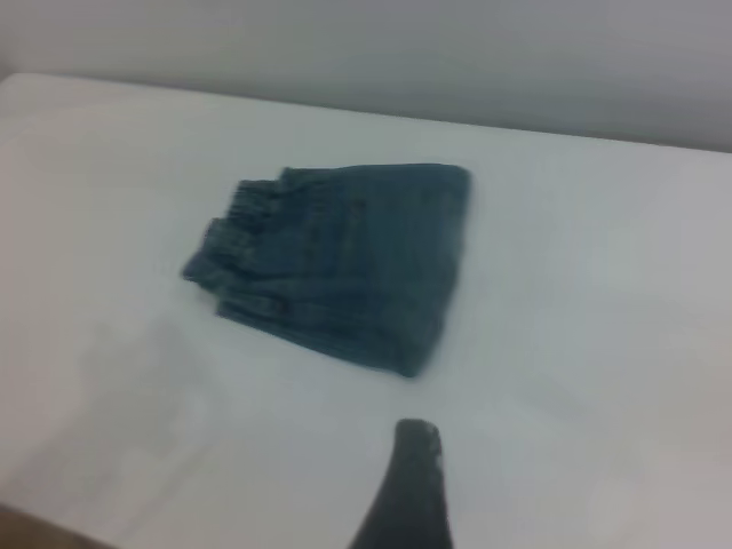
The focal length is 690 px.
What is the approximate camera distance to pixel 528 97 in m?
0.851

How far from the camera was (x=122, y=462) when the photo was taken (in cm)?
65.8

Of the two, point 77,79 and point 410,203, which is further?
point 77,79

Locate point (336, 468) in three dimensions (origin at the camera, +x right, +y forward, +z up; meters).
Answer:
(-0.020, 0.611, -0.165)

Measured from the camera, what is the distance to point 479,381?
63.3cm

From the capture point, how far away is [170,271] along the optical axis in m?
0.792

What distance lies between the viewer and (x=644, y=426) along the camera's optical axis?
0.582 metres

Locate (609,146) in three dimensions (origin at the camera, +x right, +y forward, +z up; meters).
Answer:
(0.274, 0.771, 0.147)

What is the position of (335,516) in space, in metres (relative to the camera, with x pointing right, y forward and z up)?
(-0.020, 0.587, -0.198)

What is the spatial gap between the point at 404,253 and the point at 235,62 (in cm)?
41.3

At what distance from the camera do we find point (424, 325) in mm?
671

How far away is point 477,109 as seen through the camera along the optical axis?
888mm

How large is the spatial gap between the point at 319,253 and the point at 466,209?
6.52 inches

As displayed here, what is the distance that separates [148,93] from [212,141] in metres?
0.171

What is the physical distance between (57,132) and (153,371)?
1.530ft

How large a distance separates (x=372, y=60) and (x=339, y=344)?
1.301ft

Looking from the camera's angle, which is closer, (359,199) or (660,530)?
(660,530)

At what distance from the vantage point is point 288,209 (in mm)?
802

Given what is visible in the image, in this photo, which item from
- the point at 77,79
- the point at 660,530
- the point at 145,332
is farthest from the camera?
the point at 77,79

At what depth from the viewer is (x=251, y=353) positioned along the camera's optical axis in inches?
27.50

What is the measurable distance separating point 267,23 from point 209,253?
0.316 m

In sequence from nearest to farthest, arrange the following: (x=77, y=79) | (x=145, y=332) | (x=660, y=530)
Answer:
(x=660, y=530)
(x=145, y=332)
(x=77, y=79)

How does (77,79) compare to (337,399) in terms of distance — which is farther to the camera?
(77,79)
